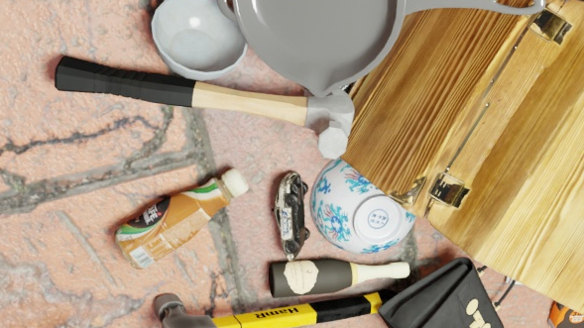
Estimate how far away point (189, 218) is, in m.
1.062
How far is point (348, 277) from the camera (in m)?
1.165
